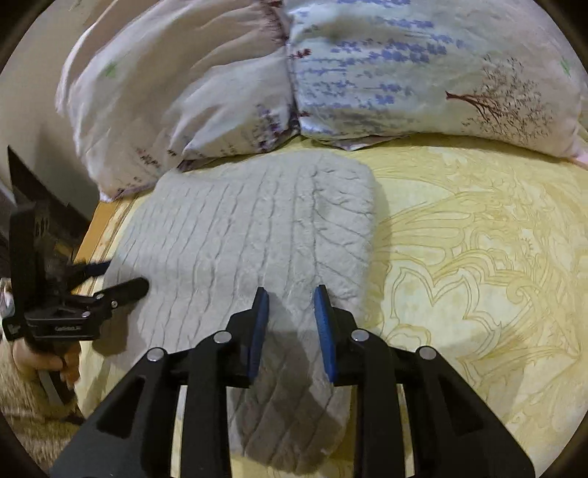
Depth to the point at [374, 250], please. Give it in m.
Roughly 0.152 meters from the viewpoint.
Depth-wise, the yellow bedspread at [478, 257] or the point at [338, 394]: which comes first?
It looks like the point at [338, 394] is nearer.
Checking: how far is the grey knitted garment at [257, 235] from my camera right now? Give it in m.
The depth is 0.141 meters.
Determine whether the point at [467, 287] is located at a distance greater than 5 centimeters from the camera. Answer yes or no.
yes
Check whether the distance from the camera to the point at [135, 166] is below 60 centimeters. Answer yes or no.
yes
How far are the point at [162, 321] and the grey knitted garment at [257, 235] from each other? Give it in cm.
Around 9.1 centimeters.
